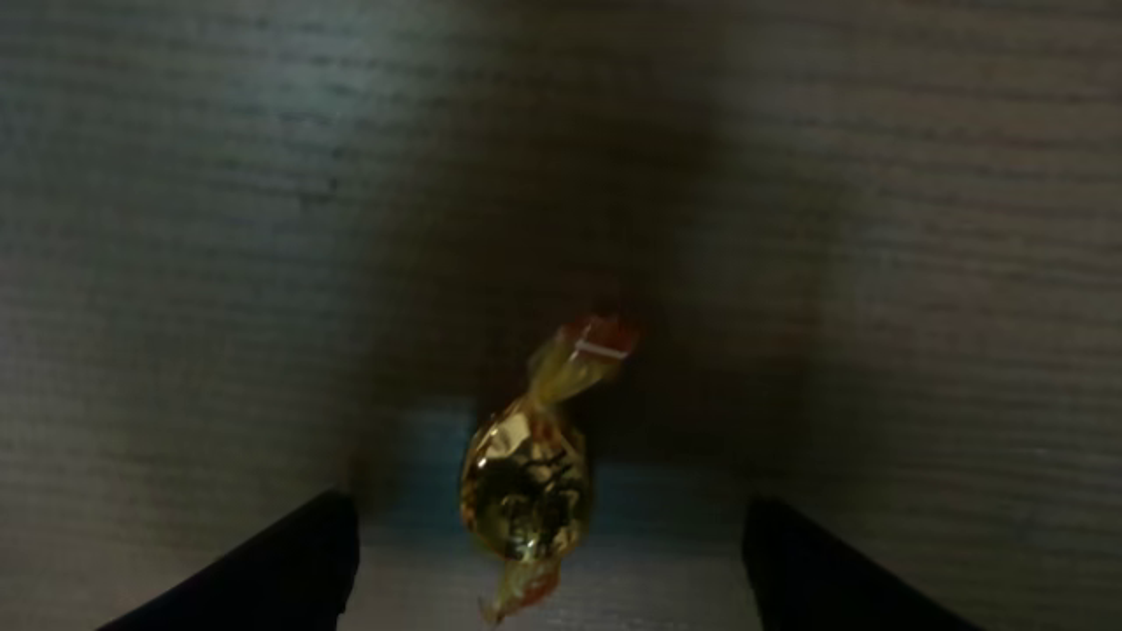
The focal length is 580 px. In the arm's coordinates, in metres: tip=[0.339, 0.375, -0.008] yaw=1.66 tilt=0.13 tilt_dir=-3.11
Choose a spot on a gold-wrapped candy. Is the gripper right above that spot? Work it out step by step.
Gold-wrapped candy: pixel (523, 481)
Where the gripper would land: (559, 497)
Gap right in the picture: about -0.006 m
Gap up in the picture: about 0.011 m
Picture right, in the arm's axes = (cos(yaw), sin(yaw)) = (cos(1.66), sin(1.66)) = (-0.089, 0.996)
Picture up, in the arm's axes = (-sin(yaw), cos(yaw)) = (-0.996, -0.089)
Move = gap right * picture right + gap up * picture up = -0.006 * (-0.089, 0.996) + 0.011 * (-0.996, -0.089) = (-0.010, -0.007) m
New position = tip + move = (0.339, 0.375) + (-0.010, -0.007) = (0.329, 0.368) m
Length of the move = sqrt((-0.010)^2 + (-0.007)^2) = 0.012 m
Lined up (within 0.02 m)? 0.012 < 0.02, so yes
